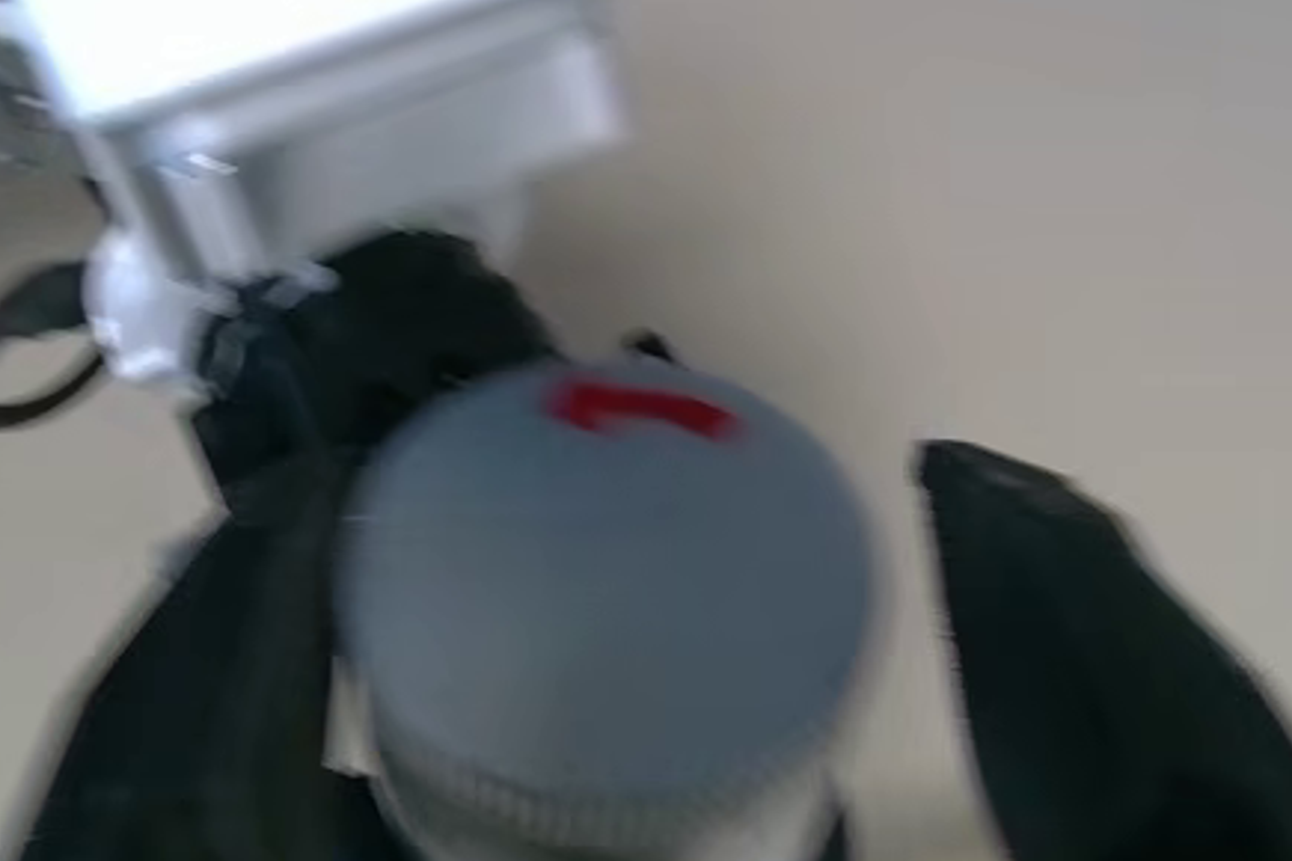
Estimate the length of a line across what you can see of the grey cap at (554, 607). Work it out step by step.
Real span ≈ 4.7 cm
Edge pixels: (340, 607), (868, 607)
Apparent span = 868 - 340 = 528 px
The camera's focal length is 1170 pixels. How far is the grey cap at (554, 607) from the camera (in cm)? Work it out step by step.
Distance = focal length · real span / apparent span = 1170 · 4.7 / 528 = 10.4 cm
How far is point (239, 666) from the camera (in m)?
0.083
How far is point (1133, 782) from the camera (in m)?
0.079
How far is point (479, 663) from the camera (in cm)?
10.0
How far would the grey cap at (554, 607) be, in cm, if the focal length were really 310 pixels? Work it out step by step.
Distance = focal length · real span / apparent span = 310 · 4.7 / 528 = 2.8 cm
